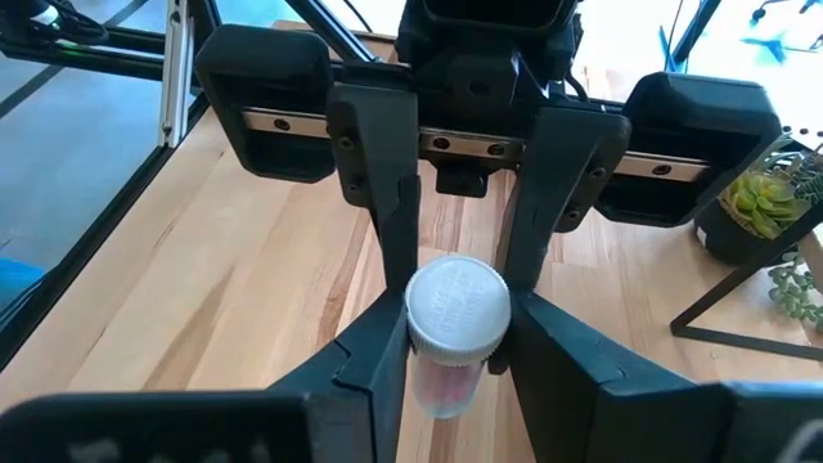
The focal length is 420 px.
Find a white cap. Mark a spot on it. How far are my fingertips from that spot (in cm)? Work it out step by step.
Where the fingertips would meet: at (460, 302), depth: about 10.9 cm
White cap: at (458, 304), depth: about 9.8 cm
Forward = object depth - fingertip depth = 9.8 - 10.9 = -1.1 cm
Right of the fingertips: about -0.2 cm
Down from the fingertips: about -0.1 cm
Distance = sqrt(forward^2 + right^2 + down^2) = sqrt((-1.1)^2 + (-0.2)^2 + (-0.1)^2) = 1.1 cm
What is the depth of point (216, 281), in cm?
35.7
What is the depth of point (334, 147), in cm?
14.2
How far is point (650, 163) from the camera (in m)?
0.146
